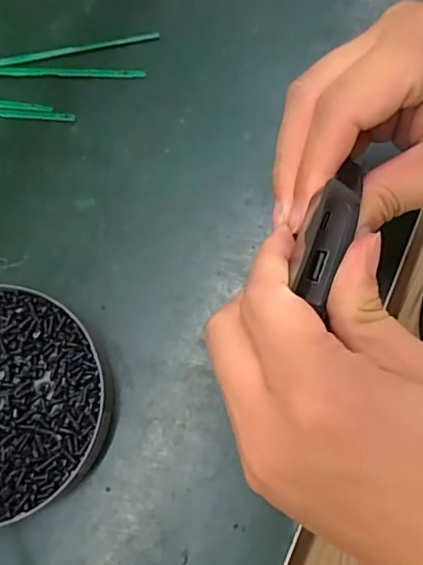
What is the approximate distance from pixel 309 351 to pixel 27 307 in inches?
6.39

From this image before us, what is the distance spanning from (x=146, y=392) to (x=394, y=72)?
0.182m

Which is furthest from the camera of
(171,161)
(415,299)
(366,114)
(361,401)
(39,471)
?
(415,299)

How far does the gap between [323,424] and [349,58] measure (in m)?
0.139

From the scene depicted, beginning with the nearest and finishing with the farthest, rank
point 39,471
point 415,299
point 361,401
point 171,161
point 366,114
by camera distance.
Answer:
point 361,401
point 366,114
point 39,471
point 171,161
point 415,299

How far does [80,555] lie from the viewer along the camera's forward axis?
0.249m

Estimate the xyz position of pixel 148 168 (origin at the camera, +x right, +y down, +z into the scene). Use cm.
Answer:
(-3.6, -6.5, 31.1)

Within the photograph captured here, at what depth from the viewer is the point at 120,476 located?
258mm

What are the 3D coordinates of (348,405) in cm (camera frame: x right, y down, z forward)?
(3.9, 3.5, 14.9)

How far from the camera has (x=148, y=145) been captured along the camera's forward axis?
0.315 metres

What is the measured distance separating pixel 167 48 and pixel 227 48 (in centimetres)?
3.7

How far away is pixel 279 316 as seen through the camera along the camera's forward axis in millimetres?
170

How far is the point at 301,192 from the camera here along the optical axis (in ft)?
0.683

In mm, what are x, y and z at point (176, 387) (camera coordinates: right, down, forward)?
(-18, 54, 269)

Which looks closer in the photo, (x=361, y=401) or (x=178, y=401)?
(x=361, y=401)

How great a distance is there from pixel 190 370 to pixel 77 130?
0.160 m

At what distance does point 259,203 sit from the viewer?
0.977 ft

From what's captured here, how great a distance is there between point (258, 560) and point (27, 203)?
0.744 ft

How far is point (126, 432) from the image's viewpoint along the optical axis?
0.264 meters

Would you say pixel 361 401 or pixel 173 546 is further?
pixel 173 546

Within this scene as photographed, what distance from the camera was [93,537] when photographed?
0.251 meters

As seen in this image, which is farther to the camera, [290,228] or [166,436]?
[166,436]

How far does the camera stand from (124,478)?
25.8 centimetres
